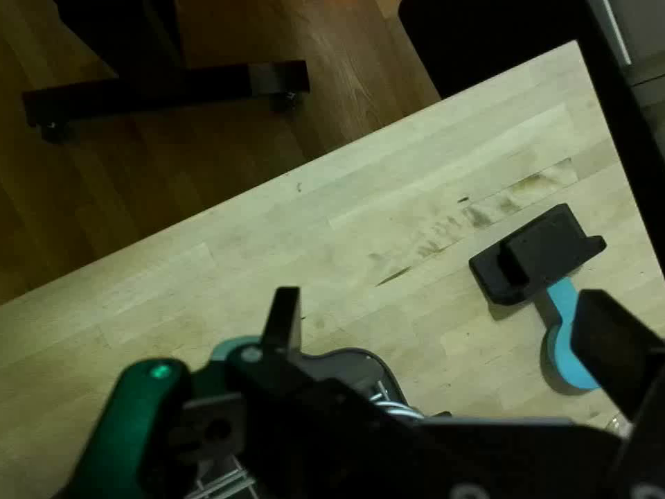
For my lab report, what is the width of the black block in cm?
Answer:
5.2
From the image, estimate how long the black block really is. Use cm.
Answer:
9.8
